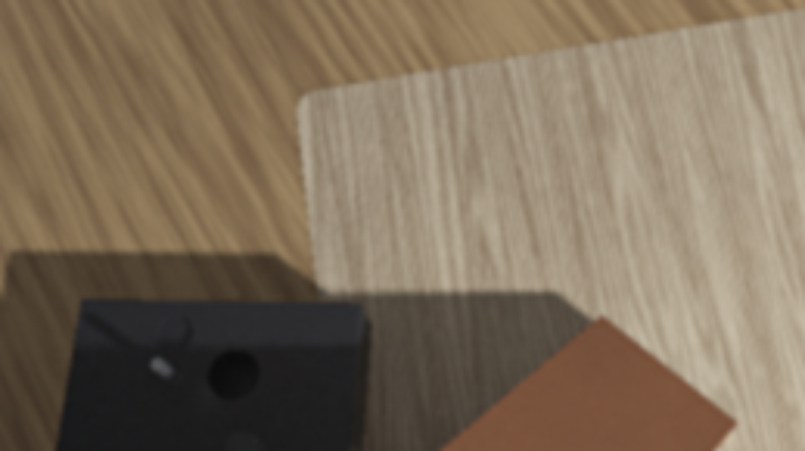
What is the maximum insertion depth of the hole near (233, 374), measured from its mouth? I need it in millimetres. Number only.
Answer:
23
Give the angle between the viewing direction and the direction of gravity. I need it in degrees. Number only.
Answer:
25
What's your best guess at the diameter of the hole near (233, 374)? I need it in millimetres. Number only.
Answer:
26
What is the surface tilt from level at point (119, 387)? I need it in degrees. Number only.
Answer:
0
